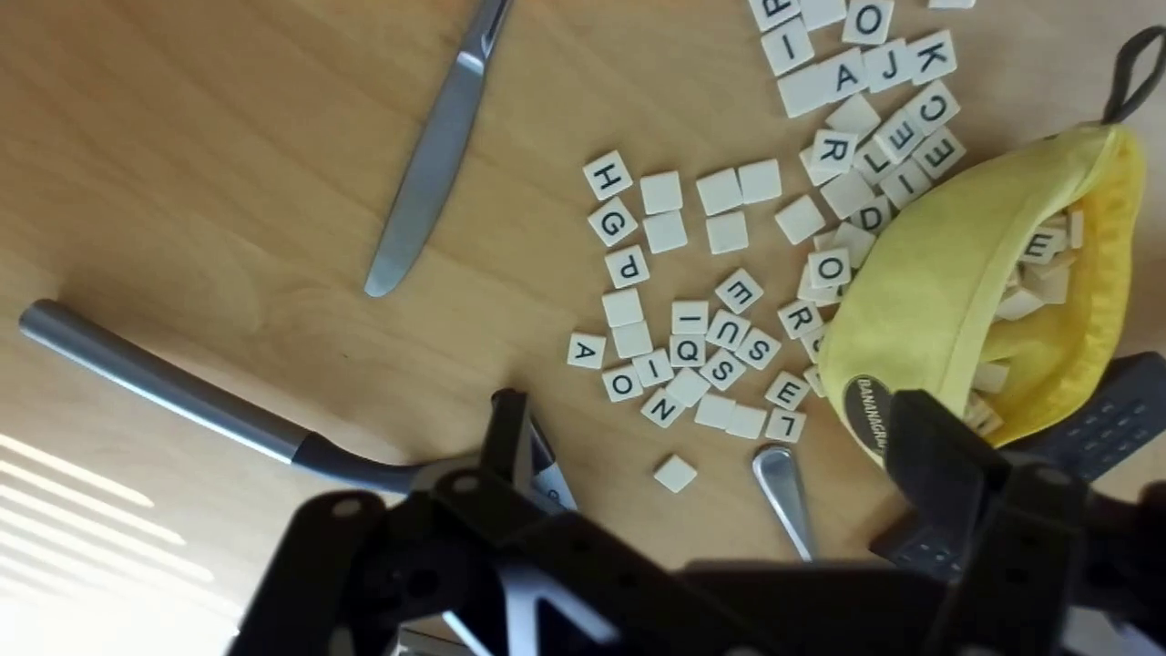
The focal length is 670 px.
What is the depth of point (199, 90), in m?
0.33
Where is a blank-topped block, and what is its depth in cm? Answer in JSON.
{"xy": [718, 188], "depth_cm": 32.3}
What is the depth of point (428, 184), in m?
0.33
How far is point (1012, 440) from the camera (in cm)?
33.6
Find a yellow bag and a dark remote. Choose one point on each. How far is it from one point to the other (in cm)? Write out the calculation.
Yellow bag: at (913, 335), depth ~ 31.1 cm
Dark remote: at (1115, 425), depth ~ 33.3 cm
Offset across the image ~ 12.0 cm
Depth offset = 33.3 - 31.1 = 2.2 cm
Straight-line distance = sqrt(offset across the image**2 + depth offset**2) = sqrt(12.0**2 + 2.2**2) = 12.2 cm
